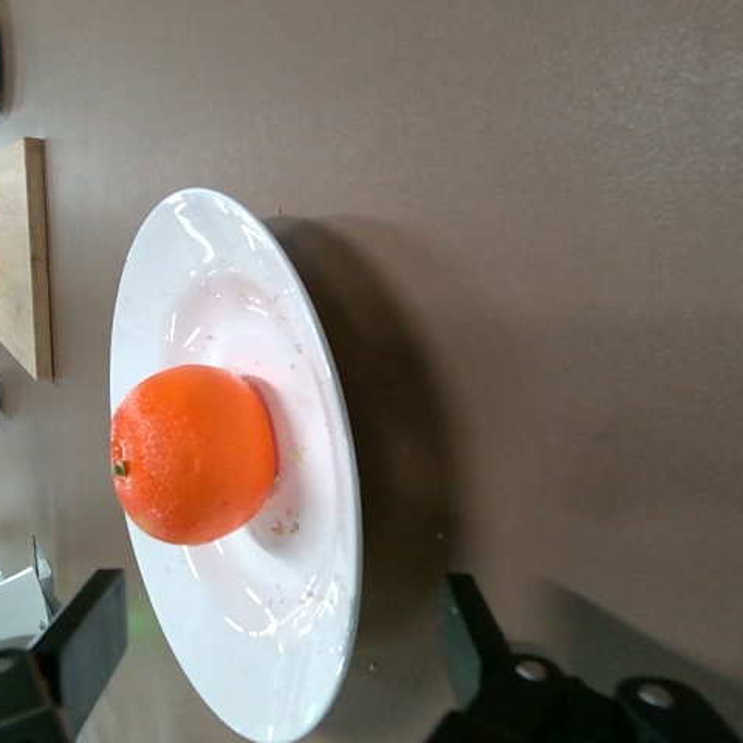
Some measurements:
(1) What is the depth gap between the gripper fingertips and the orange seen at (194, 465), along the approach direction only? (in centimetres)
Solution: 6.2 centimetres
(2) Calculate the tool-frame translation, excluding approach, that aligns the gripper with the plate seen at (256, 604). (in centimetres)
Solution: left 2.1 centimetres and down 5.8 centimetres
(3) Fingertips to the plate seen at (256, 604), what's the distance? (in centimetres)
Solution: 12.1 centimetres
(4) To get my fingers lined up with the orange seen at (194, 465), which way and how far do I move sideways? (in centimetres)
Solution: left 3.8 centimetres
